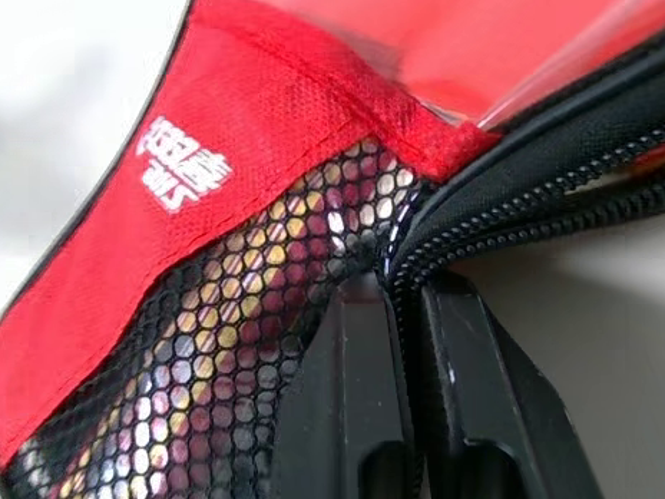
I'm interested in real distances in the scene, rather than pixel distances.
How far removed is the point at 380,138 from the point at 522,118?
25mm

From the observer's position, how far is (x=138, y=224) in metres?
0.12

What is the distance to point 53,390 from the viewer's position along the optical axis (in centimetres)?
13.0

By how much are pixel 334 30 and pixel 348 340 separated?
0.234 feet

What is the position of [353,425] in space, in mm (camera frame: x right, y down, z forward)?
(2, 19, 63)

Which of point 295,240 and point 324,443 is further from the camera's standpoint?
point 295,240

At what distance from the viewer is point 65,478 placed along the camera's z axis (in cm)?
12.1

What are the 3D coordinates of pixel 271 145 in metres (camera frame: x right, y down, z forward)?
(-0.011, -0.019, 0.103)

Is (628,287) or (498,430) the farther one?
(628,287)

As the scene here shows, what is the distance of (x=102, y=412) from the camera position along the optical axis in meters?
0.12

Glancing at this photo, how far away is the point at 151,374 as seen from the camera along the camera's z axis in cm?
11.2

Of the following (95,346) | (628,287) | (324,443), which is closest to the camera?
(324,443)

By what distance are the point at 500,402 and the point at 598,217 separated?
34mm

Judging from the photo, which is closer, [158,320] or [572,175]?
[572,175]

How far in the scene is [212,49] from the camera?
0.12 metres

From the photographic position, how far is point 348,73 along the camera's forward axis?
0.324 feet

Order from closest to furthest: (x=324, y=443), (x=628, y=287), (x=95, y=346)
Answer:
(x=324, y=443) → (x=628, y=287) → (x=95, y=346)

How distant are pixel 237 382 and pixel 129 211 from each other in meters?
0.05

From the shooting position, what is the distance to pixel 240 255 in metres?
0.10

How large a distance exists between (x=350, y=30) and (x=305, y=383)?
0.250 ft

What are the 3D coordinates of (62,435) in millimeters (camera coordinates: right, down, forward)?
(-59, 41, 125)

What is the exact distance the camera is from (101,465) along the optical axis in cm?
11.5

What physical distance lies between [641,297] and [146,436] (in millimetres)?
92
